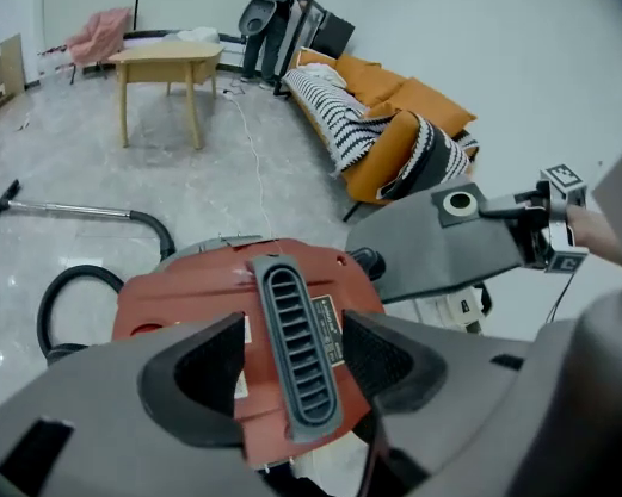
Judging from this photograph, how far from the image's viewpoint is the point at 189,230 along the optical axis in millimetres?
562

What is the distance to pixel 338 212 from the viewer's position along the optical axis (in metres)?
0.93

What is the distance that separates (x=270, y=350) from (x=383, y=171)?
70.3 centimetres

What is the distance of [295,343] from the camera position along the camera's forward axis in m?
0.11

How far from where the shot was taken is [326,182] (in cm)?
101.8

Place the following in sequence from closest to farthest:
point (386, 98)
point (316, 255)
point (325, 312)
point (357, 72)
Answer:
point (325, 312) < point (316, 255) < point (386, 98) < point (357, 72)

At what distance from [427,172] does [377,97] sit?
0.78 metres

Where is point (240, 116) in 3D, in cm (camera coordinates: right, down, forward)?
(-51.0, -97.9, 106.2)

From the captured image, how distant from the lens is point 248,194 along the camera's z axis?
74.8 centimetres

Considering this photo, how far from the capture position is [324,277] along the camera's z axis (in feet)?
0.59

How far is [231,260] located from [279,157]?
985 millimetres

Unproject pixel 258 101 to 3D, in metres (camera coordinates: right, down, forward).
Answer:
(-0.464, -1.354, 1.302)

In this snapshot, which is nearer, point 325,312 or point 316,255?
point 325,312

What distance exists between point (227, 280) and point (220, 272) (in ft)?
0.04

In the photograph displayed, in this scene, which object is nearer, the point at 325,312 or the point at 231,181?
the point at 325,312

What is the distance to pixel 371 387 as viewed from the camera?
72 mm

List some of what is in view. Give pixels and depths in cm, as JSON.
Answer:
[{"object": "vacuum cleaner", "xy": [182, 296], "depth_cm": 12.1}]

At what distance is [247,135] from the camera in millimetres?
969
